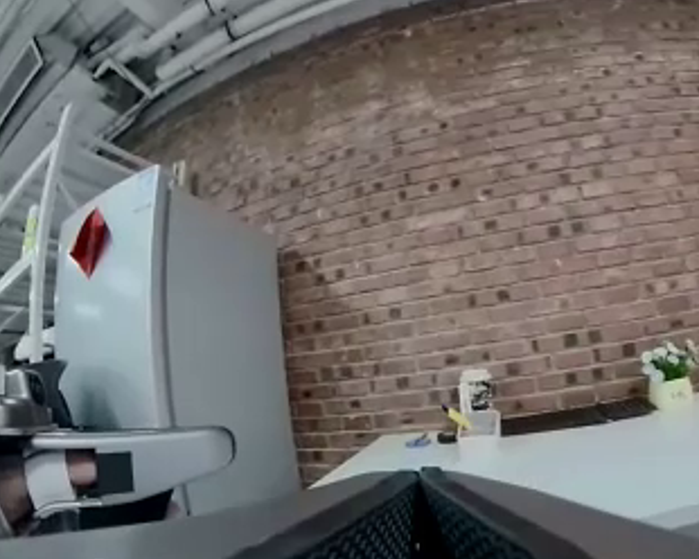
distance between pixel column 695, row 98 and pixel column 673, row 253 (centimeters) ... 64.1
depth to pixel column 618, row 330 (centimeters) ... 80.8
nearer the camera, pixel column 379, row 197 or pixel column 673, row 253 ... pixel column 673, row 253
pixel column 657, row 147 depth from viewpoint (centimeters) ... 82.0
